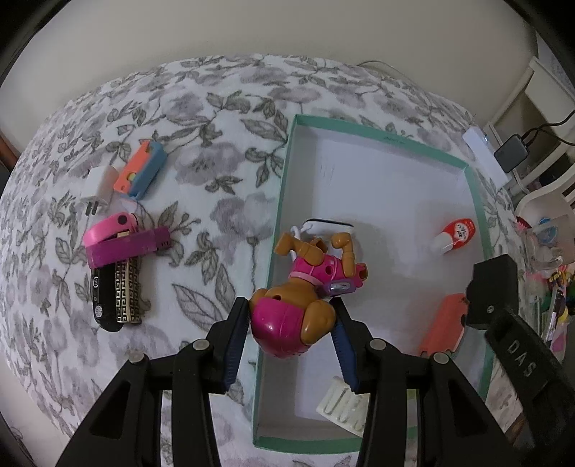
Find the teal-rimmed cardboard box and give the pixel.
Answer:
(478, 201)

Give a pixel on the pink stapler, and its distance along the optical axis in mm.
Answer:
(111, 234), 140 mm

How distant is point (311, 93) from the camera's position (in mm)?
255

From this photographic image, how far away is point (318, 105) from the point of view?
0.246 m

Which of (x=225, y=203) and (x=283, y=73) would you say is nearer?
(x=225, y=203)

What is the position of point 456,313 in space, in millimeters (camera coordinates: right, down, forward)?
(156, 61, 152)

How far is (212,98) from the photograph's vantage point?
0.809ft

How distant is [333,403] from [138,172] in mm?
268

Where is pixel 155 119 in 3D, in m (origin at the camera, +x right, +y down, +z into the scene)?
(-0.185, -0.180, 0.234)

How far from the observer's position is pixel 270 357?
0.510 feet

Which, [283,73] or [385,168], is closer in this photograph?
[385,168]

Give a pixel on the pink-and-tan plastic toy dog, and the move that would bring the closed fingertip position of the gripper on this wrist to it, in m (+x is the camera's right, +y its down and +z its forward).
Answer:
[306,298], offset (0.010, -0.010, -0.027)

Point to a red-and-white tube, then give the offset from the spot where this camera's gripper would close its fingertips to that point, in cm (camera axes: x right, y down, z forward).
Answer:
(455, 234), offset (16.9, -4.8, 4.4)

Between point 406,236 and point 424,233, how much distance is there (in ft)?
0.083

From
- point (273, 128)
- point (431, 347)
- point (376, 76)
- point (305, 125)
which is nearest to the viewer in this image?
point (431, 347)

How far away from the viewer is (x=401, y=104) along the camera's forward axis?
269mm

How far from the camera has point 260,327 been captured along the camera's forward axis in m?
0.098

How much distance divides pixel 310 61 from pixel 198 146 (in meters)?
0.276

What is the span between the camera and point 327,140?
22.2cm

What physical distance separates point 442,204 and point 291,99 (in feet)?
0.763

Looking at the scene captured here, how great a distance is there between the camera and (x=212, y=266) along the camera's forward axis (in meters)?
0.178
